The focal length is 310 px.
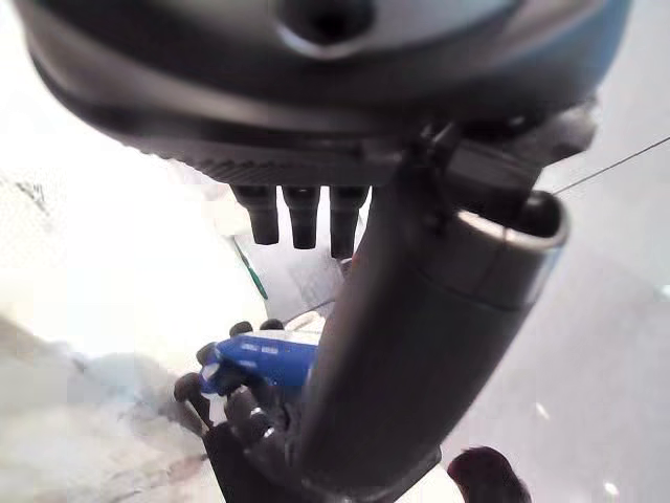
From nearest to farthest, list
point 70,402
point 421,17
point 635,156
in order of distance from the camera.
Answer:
point 421,17
point 70,402
point 635,156

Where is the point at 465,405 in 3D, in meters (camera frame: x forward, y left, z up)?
(0.070, -0.028, -0.031)

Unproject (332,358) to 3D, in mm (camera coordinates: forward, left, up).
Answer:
(82, 1, -25)

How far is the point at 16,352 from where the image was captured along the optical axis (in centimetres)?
14.7

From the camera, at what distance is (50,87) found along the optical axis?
0.177 feet

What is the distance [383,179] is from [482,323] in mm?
33

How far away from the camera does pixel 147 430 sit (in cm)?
22.2

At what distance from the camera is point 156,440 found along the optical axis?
23.1 cm

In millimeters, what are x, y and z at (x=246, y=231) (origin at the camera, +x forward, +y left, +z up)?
(619, 176, 63)

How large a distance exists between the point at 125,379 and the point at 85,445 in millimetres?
48

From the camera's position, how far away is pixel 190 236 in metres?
0.543

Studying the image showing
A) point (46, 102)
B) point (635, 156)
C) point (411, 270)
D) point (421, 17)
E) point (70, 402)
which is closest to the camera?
point (421, 17)

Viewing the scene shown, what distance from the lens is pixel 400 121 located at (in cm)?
4.9

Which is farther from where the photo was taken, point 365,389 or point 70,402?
point 70,402

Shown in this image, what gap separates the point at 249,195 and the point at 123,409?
17.7cm

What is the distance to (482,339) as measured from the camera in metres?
0.061

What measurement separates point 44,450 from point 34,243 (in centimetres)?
12.8

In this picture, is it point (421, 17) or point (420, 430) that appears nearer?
point (421, 17)

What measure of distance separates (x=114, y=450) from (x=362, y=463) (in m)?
0.215

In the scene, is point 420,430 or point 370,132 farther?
point 420,430

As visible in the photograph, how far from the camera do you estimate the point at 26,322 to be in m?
0.156

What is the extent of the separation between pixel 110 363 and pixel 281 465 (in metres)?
0.124

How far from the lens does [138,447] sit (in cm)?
22.5
